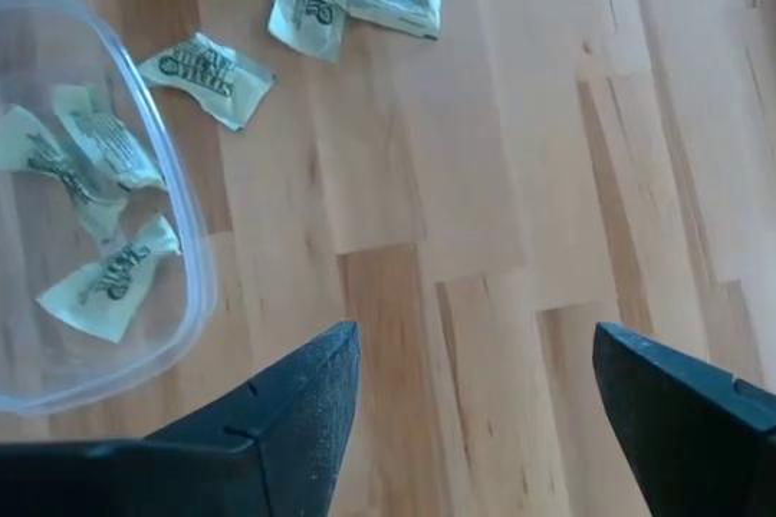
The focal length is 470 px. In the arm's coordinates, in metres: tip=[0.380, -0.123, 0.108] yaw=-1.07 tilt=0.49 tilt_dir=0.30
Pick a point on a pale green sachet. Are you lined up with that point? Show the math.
Pale green sachet: pixel (97, 296)
Spot straight below the gripper: (435, 326)
Offset right in the image ≈ -0.149 m
Offset up in the image ≈ 0.013 m
Image right, in the arm's axes = (cos(yaw), sin(yaw)) = (cos(-1.07), sin(-1.07)) = (0.480, -0.877)
Image up, in the arm's axes = (-sin(yaw), cos(yaw)) = (0.877, 0.480)
Move = offset right × image right + offset up × image up = -0.149 × (0.480, -0.877) + 0.013 × (0.877, 0.480) = (-0.060, 0.137) m
Target = tip + move = (0.380, -0.123) + (-0.060, 0.137) = (0.320, 0.014) m
Length of the move = √((-0.060)² + 0.137²) = 0.150 m
Lined up (within 0.02 m)? 0.150 ≥ 0.02, so no
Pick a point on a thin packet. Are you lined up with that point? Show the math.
Thin packet: pixel (107, 142)
Spot straight below the gripper: (435, 326)
Offset right in the image ≈ -0.144 m
Offset up in the image ≈ 0.079 m
Image right, in the arm's axes = (cos(yaw), sin(yaw)) = (cos(-1.07), sin(-1.07)) = (0.480, -0.877)
Image up, in the arm's axes = (-sin(yaw), cos(yaw)) = (0.877, 0.480)
Move = offset right × image right + offset up × image up = -0.144 × (0.480, -0.877) + 0.079 × (0.877, 0.480) = (0.000, 0.164) m
Target = tip + move = (0.380, -0.123) + (0.000, 0.164) = (0.380, 0.041) m
Length of the move = √(0.000² + 0.164²) = 0.164 m
Lined up (within 0.02 m)? 0.164 ≥ 0.02, so no
